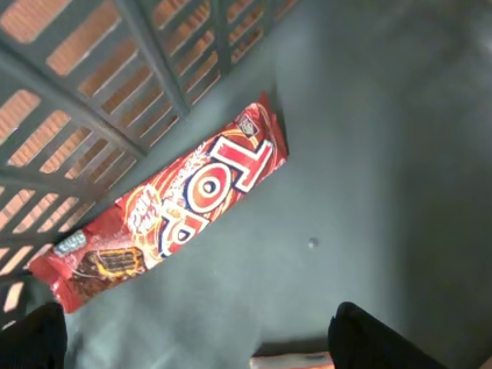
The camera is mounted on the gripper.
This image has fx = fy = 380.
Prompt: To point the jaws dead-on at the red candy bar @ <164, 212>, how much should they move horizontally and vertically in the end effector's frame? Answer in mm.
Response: 19mm left; 42mm down

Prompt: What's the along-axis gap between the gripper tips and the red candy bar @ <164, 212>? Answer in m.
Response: 0.130m

